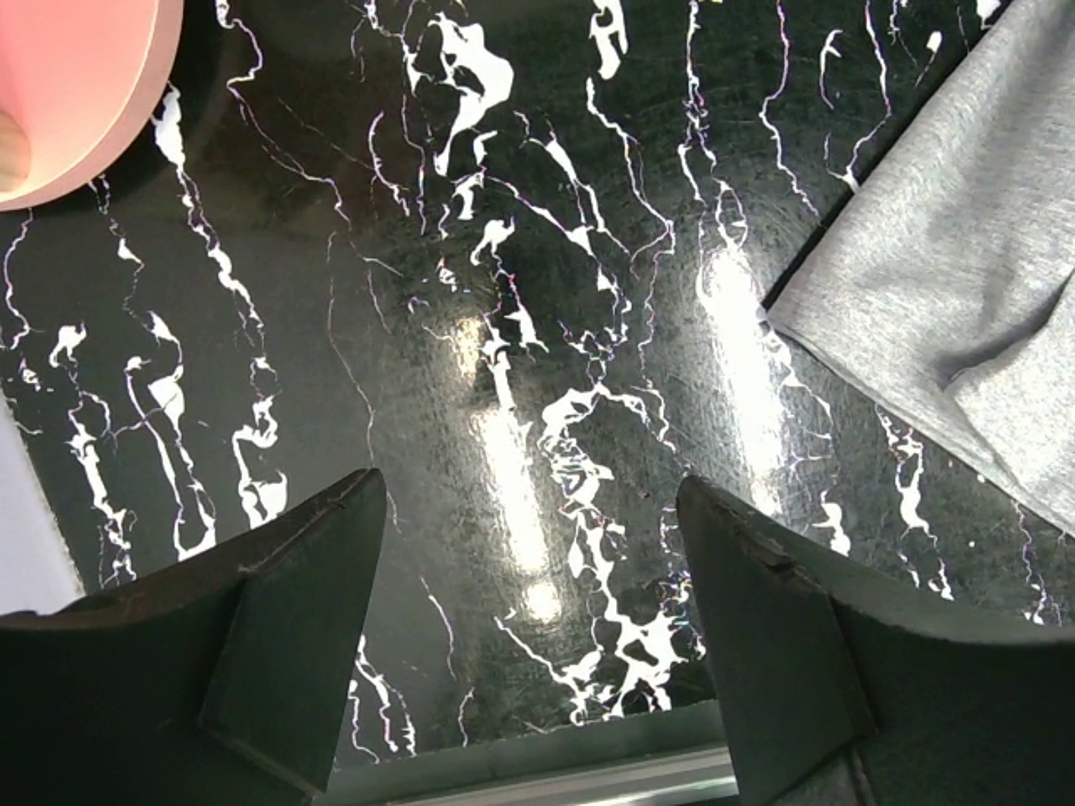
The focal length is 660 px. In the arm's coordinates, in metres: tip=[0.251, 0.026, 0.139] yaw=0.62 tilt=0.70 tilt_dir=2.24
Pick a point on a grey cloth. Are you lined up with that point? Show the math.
Grey cloth: at (934, 298)
Spot straight below the gripper: (546, 403)
Gap right in the image ≈ 0.155 m
Gap up in the image ≈ 0.047 m
Image right, in the arm's axes = (cos(yaw), sin(yaw)) = (cos(0.62), sin(0.62)) = (0.814, 0.581)
Image up, in the arm's axes = (-sin(yaw), cos(yaw)) = (-0.581, 0.814)
Move = gap right × image right + gap up × image up = 0.155 × (0.814, 0.581) + 0.047 × (-0.581, 0.814) = (0.099, 0.128) m
Goal = tip + move = (0.251, 0.026) + (0.099, 0.128) = (0.350, 0.154) m
Length of the move = √(0.099² + 0.128²) = 0.162 m
Lined up (within 0.02 m)? 0.162 ≥ 0.02, so no
